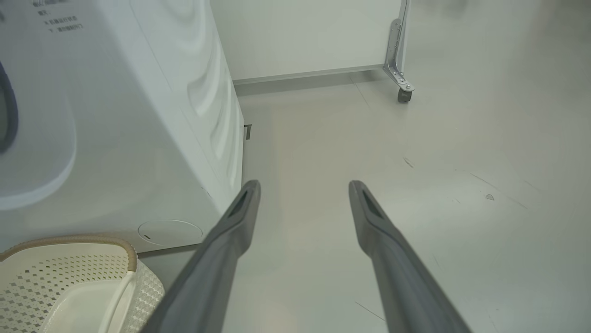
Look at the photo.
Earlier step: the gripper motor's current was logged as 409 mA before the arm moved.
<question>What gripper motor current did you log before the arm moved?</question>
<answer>409 mA</answer>
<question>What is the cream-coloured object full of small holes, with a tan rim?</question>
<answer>A plastic basket</answer>
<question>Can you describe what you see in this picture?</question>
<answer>Two grey gripper fingers reach over a smooth pale floor, with a white front-loading machine and a cream perforated basket on the left and a white panel on a wheeled stand at the back.</answer>
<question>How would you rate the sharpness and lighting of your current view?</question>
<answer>The view is a bit soft and hazy, with dull, fairly even light and faint reflections on the floor.</answer>
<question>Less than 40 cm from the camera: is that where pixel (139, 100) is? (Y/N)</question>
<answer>Y</answer>
